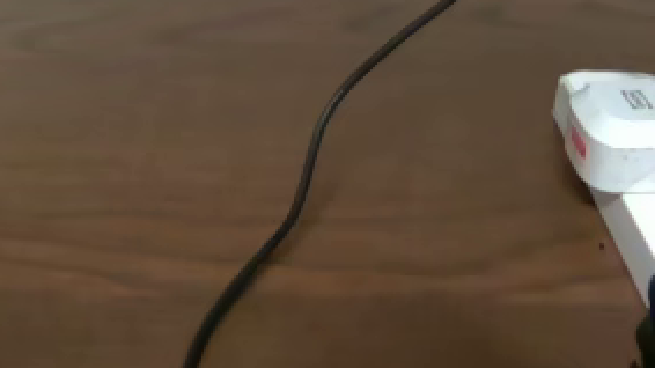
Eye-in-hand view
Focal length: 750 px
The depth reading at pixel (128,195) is 15.0 inches.
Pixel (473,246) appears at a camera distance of 13.9 inches.
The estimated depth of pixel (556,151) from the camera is 16.1 inches.
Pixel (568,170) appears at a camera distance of 15.6 inches.
